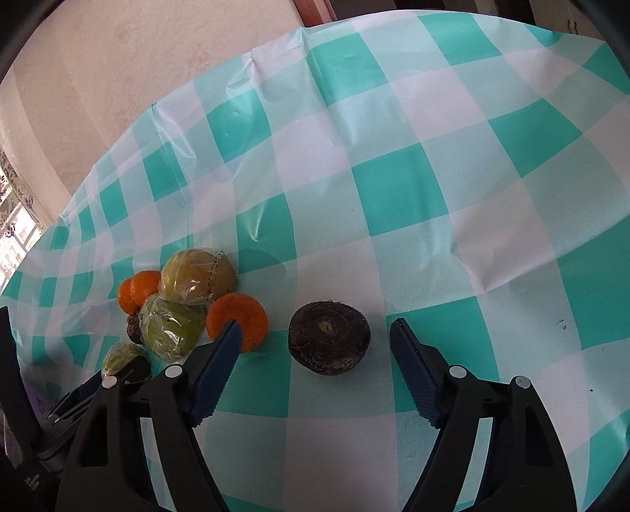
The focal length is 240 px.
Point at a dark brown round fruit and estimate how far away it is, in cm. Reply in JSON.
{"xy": [329, 334], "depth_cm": 11.4}
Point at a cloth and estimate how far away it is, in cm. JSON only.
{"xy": [434, 169], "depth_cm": 14.4}
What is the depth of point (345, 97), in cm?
16.0
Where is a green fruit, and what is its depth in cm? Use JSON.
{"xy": [171, 327], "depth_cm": 15.1}
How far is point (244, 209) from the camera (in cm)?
21.1
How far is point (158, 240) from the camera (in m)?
0.248
